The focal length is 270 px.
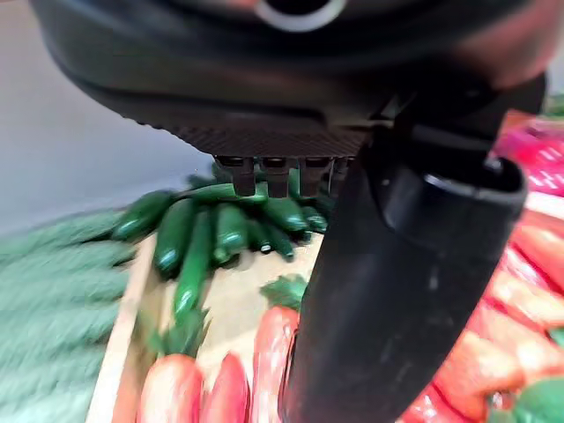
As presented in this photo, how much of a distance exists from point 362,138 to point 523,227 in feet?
0.825

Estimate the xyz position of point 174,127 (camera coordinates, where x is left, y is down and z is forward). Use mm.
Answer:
(29, -23, 65)

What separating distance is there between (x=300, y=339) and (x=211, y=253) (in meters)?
0.277

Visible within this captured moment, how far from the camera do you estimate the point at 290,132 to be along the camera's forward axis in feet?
0.216

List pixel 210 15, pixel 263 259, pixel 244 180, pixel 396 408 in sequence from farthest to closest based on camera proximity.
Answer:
pixel 263 259 > pixel 244 180 > pixel 396 408 > pixel 210 15

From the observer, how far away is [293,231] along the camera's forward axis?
1.235 feet

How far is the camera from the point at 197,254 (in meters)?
0.326

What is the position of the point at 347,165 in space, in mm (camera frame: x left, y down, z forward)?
(-21, -23, 108)

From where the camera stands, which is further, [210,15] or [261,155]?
[261,155]

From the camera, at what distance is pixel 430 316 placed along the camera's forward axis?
53 mm

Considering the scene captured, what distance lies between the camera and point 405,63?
4.2 centimetres

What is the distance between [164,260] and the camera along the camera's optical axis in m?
0.307

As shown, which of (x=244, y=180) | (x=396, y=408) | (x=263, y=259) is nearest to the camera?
(x=396, y=408)

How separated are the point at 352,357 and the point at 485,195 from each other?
48mm

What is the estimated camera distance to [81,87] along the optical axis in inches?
2.03

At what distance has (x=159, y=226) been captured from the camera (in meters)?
0.369

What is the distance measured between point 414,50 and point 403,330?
52mm

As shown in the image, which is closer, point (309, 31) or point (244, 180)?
point (309, 31)

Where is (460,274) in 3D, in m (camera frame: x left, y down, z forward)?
(-0.029, 0.009, 0.048)

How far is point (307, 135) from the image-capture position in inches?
2.66

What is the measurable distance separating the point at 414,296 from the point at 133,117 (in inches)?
2.74
